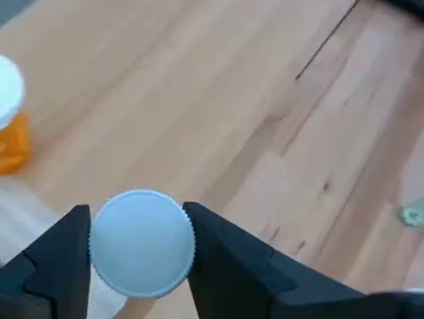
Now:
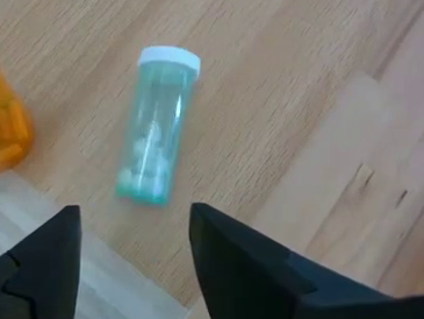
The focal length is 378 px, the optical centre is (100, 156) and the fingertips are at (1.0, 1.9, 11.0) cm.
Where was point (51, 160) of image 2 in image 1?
[43, 171]
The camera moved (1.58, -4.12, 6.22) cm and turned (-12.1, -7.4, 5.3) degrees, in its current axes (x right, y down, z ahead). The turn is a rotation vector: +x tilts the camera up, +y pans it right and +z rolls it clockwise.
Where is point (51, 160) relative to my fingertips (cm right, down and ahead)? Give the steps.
Match in image 1: (43, 171)
Lens distortion: small
With the camera's turn undone = (43, 171) rotated by (12.1, 7.4, -5.3) degrees = (90, 94)
Shift in y = 94 − 160 = -66 px
Pixels from centre = 94 − 156 = -62 px
Depth = (focal length × move down − pixels from centre × move ahead) / shift = (378 × (-4.12) − (-62) × 6.22) / (-66) = (-1557.36 − (-385.64)) / (-66) = -1171.72 / (-66) = 17.8 cm
Right of the camera = (x − centre x) × depth / focal length = (51 − 100) × 17.8 / 378 = -2.3 cm
Down from the camera = (y − centre y) × depth / focal length = (160 − 156) × 17.8 / 378 = 0.2 cm
From the fingertips = (right, down, depth) − fingertips = (-2.3, 0.2, 17.8) − (1.0, 1.9, 11.0) = (-3.3, -1.7, 6.8) cm
If I closed now, would that point be between the fingertips? no
